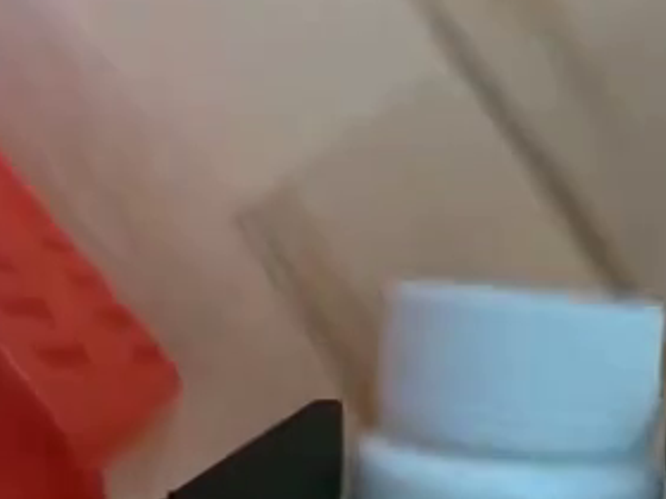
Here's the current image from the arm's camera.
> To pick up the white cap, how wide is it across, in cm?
2 cm
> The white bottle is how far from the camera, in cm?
9 cm
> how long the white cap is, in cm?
4 cm
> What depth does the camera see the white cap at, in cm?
10 cm
